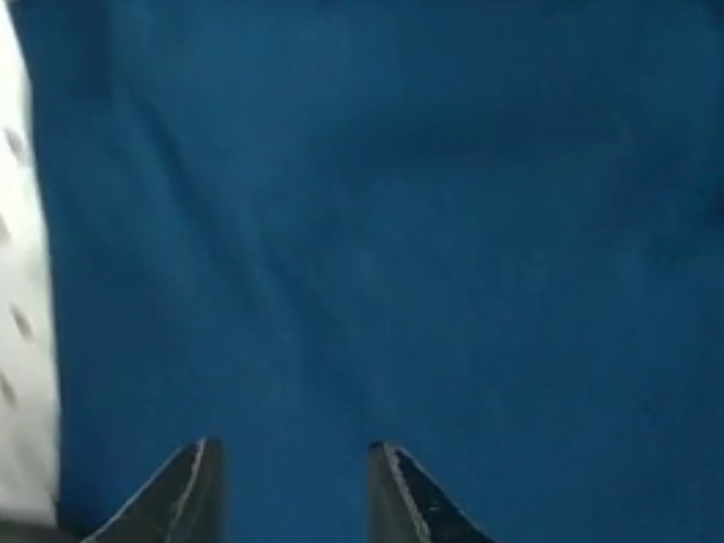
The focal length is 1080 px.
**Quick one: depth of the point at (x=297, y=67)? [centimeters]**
28.3

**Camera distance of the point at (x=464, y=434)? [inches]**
10.5

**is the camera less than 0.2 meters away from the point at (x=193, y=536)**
yes

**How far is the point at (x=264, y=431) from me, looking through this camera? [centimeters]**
30.2

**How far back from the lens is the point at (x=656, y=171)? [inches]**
9.4

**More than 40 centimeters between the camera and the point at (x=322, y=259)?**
no

